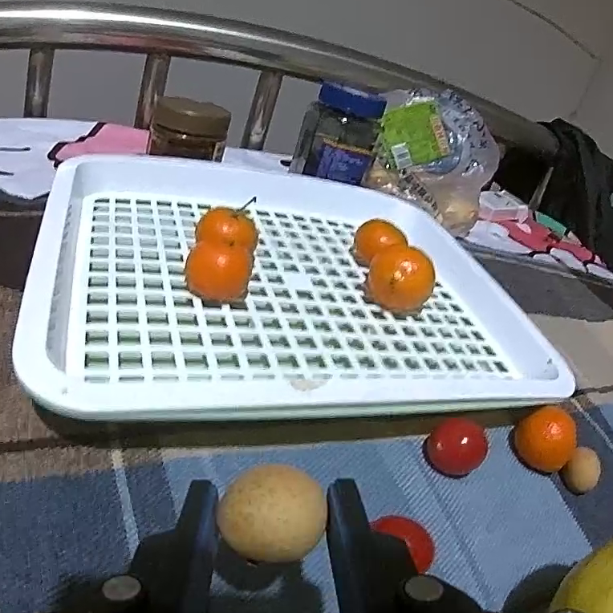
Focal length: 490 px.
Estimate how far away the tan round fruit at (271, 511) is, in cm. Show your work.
True size: about 2.4 cm
Edges: (271, 464), (271, 565)
Apparent size = 565 - 464 = 101 px
Distance = focal length * true size / apparent size = 490 * 2.4 / 101 = 11.6 cm
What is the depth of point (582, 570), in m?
0.147
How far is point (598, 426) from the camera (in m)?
0.310
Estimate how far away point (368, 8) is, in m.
1.341
